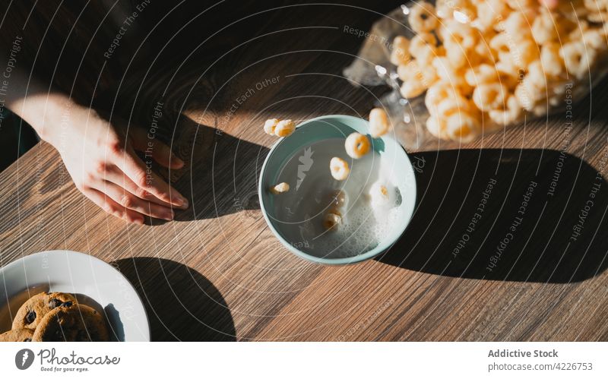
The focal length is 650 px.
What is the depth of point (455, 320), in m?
0.609
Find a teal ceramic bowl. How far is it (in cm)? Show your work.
Location: (320, 134)
Edge pixels: (262, 166), (414, 192)
Span in the image = √((414 - 262)² + (192 - 166)²) = 154 px
Physical span ≈ 13.8 cm
Depth = focal length × physical span / span in the image = 650 × 13.8 / 154 = 58.2 cm
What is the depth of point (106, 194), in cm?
63.1
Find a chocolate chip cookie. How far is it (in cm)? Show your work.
Location: (71, 325)
Edge pixels: (36, 328), (105, 323)
Span in the image = √((105 - 36)² + (328 - 323)²) = 69 px
Physical span ≈ 6.2 cm
Depth = focal length × physical span / span in the image = 650 × 6.2 / 69 = 58.4 cm
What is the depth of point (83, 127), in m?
0.637
